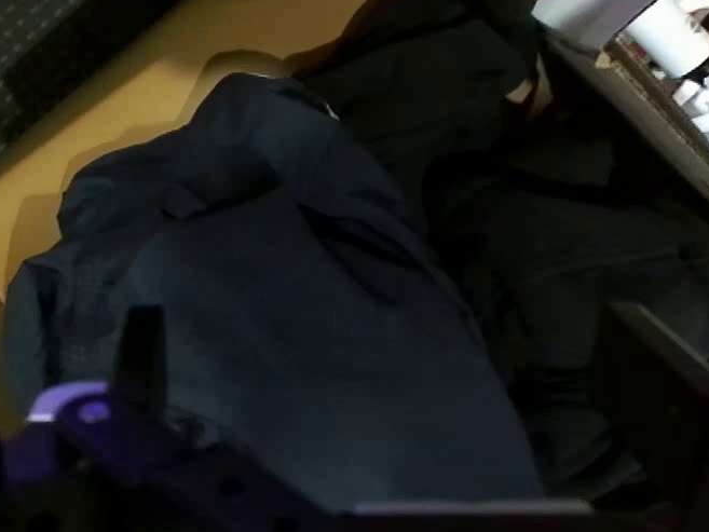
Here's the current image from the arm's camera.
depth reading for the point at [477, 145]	56.5 centimeters
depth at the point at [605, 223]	51.6 centimeters
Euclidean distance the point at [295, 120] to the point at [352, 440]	21.1 centimeters
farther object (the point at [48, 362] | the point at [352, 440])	The point at [48, 362]
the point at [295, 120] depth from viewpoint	52.5 centimeters
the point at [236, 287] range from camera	45.3 centimeters
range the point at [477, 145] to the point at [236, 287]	21.1 centimeters
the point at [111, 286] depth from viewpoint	49.3 centimeters
